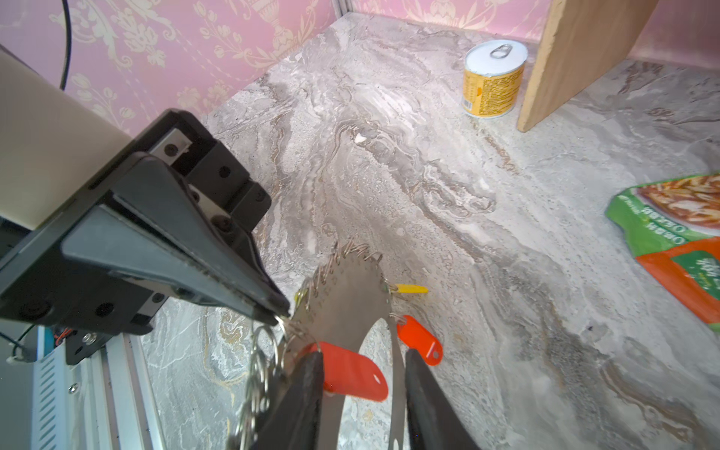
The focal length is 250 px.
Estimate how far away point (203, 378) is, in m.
0.27
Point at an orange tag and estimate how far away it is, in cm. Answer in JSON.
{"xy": [413, 335], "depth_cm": 22.8}
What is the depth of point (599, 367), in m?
0.20
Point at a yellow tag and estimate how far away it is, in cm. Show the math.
Pixel: (403, 288)
Edge pixels: (397, 288), (427, 288)
Apparent span = 427 - 397 = 30 px
True span ≈ 3.1 cm
Depth = focal length · true span / apparent span = 250 · 3.1 / 30 = 25.8 cm
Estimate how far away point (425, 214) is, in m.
0.30
